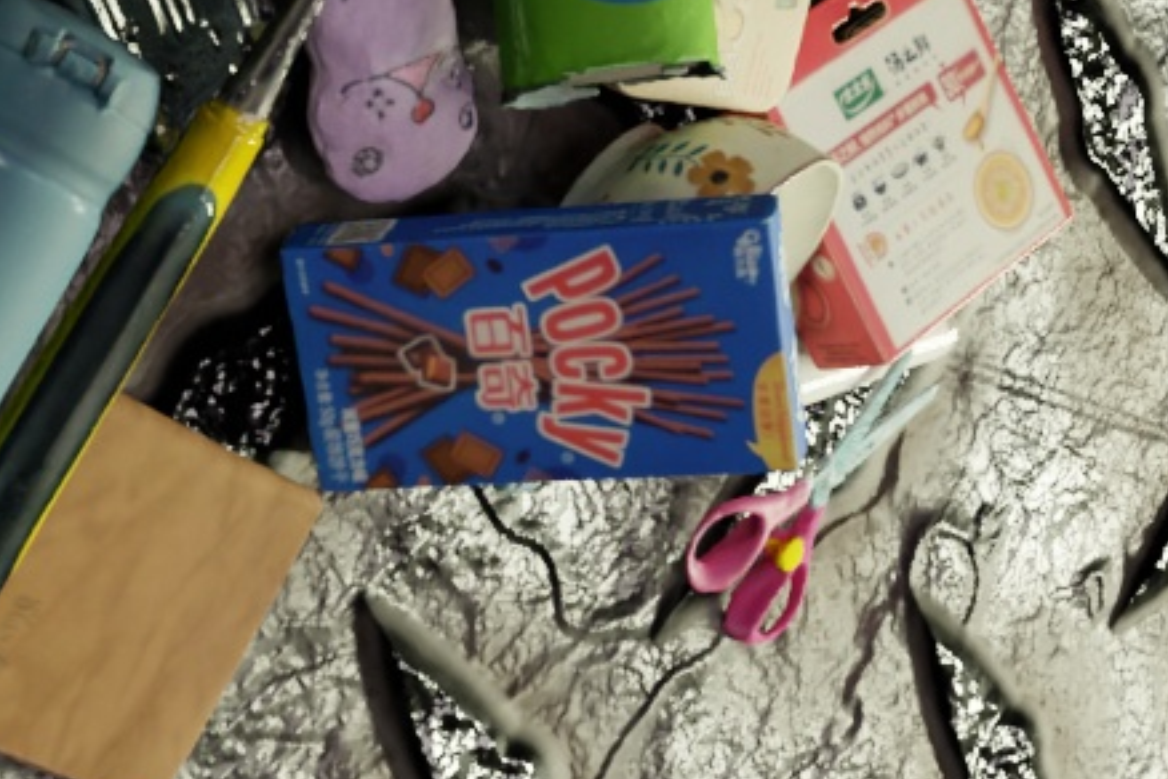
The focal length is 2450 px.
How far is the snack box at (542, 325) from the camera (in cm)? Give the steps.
Edges: (296, 361), (794, 331)
True size ≈ 15.7 cm
Size in pixels = sqrt((794 - 296)^2 + (361 - 331)^2) = 499 px
Depth = focal length * true size / size in pixels = 2450 * 15.7 / 499 = 77.1 cm
